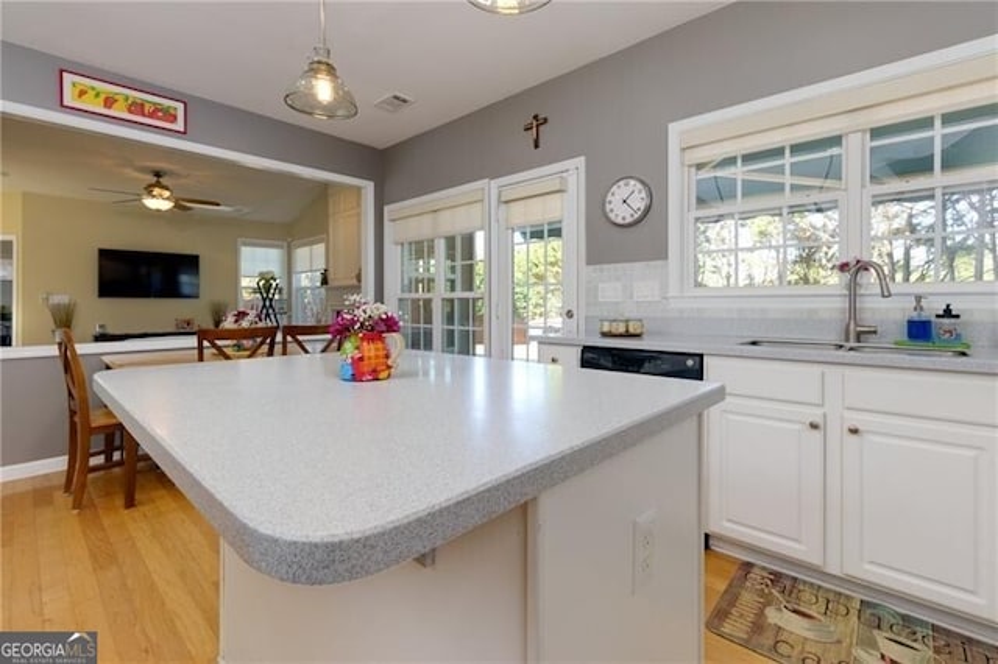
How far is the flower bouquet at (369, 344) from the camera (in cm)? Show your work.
Endpoints: (359, 295), (359, 382)
Real size ≈ 24.7 cm
Apparent size = 382 - 295 = 87 px
Focal length ≈ 490 px
Distance from the camera = focal length × real size / apparent size = 490 × 24.7 / 87 = 139.1 cm
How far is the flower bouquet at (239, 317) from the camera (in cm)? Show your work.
Endpoints: (220, 324), (260, 322)
Real size ≈ 31.3 cm
Apparent size = √((260 - 220)² + (324 - 322)²) = 40 px
Distance from the camera = focal length × real size / apparent size = 490 × 31.3 / 40 = 383.4 cm
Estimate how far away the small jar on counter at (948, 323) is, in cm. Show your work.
Endpoints: (947, 303), (949, 343)
Real size ≈ 15.3 cm
Apparent size = √((949 - 947)² + (343 - 303)²) = 40 px
Distance from the camera = focal length × real size / apparent size = 490 × 15.3 / 40 = 187.4 cm
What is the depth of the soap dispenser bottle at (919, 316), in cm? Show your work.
Endpoints: (919, 294), (919, 343)
Real size ≈ 18.9 cm
Apparent size = 343 - 294 = 49 px
Distance from the camera = focal length × real size / apparent size = 490 × 18.9 / 49 = 189.0 cm
